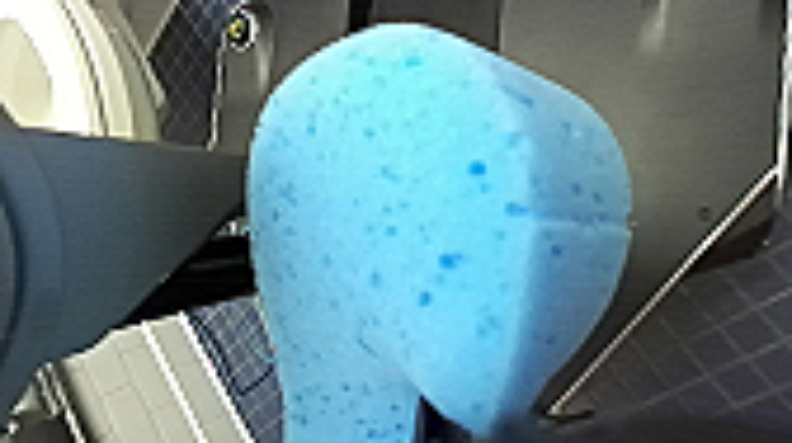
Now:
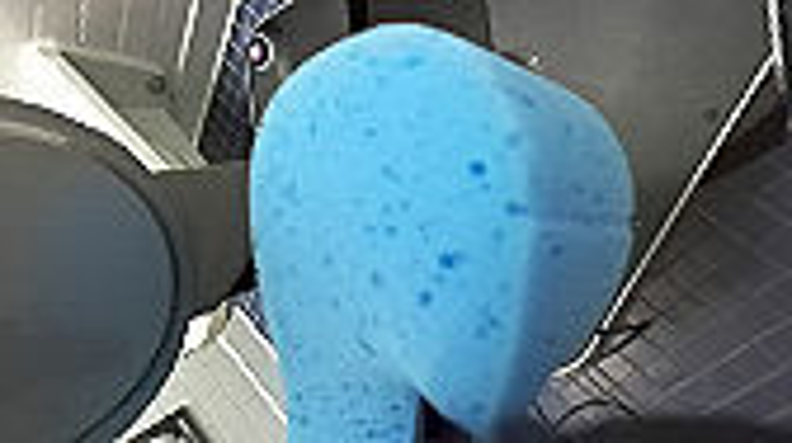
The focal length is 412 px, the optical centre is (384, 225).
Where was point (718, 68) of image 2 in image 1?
[722, 171]
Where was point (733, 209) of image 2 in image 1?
[680, 306]
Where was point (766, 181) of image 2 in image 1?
[715, 286]
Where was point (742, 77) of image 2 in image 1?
[743, 187]
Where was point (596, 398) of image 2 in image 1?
out of view
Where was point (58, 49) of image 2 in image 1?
out of view
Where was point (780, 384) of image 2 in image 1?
out of view
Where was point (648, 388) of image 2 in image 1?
out of view
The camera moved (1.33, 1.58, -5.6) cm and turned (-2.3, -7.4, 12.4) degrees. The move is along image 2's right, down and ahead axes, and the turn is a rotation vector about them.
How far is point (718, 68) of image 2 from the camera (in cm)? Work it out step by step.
In image 1: (722, 171)
Lens distortion: small
Without the rotation = (722, 171) rotated by (2.3, 7.4, -12.4) degrees = (801, 59)
Parallax in x = 801 - 718 = 83 px
Pixels from centre = 801 - 384 = 417 px
Depth = (focal length * move right - pixels from centre * move ahead) / parallax = (412 * 1.33 - 417 * (-5.6)) / 83 = (547.96 - (-2335.2)) / 83 = 2883.16 / 83 = 34.7 cm
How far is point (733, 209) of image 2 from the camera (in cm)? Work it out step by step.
In image 1: (680, 306)
Lens distortion: small
Without the rotation = (680, 306) rotated by (2.3, 7.4, -12.4) degrees = (778, 219)
Parallax in x = 778 - 733 = 45 px
Pixels from centre = 778 - 384 = 394 px
Depth = (focal length * move right - pixels from centre * move ahead) / parallax = (412 * 1.33 - 394 * (-5.6)) / 45 = (547.96 - (-2206.4)) / 45 = 2754.36 / 45 = 61.2 cm
